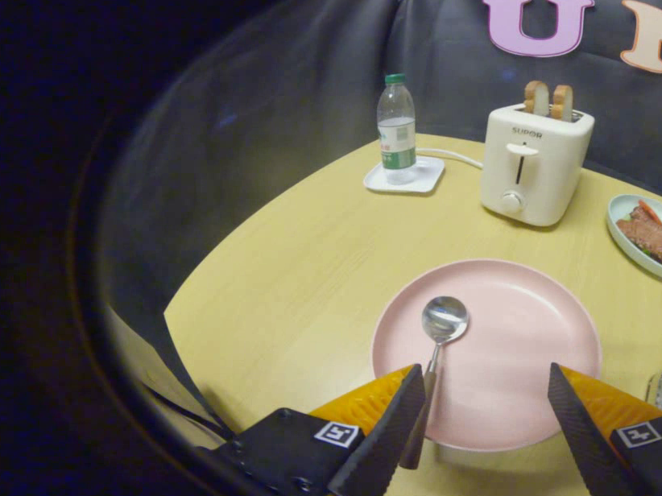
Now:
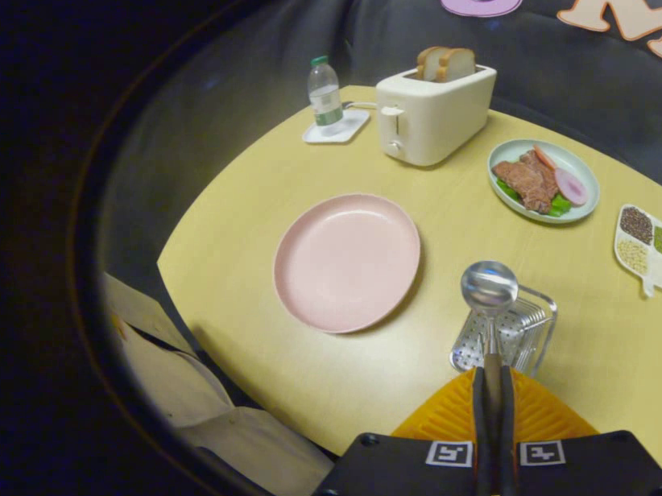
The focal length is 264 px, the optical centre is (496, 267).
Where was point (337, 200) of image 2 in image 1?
[457, 266]
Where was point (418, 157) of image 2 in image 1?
[540, 214]
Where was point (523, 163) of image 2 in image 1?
[639, 220]
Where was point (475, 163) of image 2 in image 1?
[589, 222]
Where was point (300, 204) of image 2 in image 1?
[385, 268]
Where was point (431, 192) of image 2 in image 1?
[561, 255]
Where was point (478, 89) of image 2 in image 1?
[587, 135]
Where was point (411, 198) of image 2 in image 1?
[543, 264]
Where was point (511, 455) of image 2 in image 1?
on the gripper
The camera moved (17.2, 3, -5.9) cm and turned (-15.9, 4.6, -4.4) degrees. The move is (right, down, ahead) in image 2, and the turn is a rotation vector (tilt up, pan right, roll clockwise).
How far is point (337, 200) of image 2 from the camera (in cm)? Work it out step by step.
Same point in image 1: (457, 266)
Lens distortion: too large to triangulate
Estimated depth ≈ 32.4 cm
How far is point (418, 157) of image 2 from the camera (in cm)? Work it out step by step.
Same point in image 1: (540, 214)
Lens distortion: too large to triangulate
Estimated depth ≈ 39.0 cm
